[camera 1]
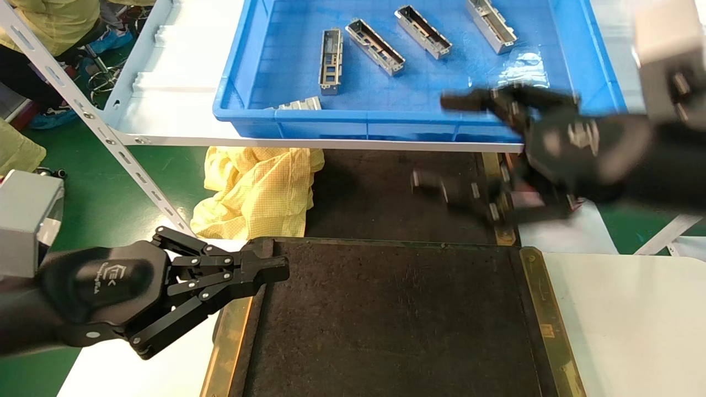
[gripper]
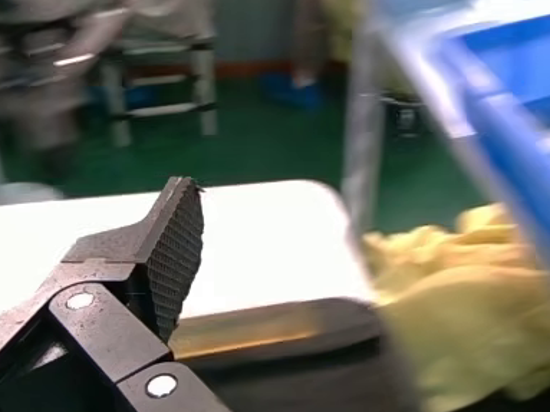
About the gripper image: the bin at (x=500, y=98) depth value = 0.4 meters
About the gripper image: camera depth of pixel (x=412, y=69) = 0.5 meters
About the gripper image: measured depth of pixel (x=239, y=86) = 2.8 meters
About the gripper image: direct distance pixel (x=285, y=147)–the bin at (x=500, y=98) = 2.1 meters
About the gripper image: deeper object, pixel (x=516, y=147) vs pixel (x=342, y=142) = Pixel (x=342, y=142)
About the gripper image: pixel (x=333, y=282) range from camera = 0.7 meters
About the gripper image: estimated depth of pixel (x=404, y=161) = 2.4 meters
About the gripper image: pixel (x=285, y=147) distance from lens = 2.4 meters
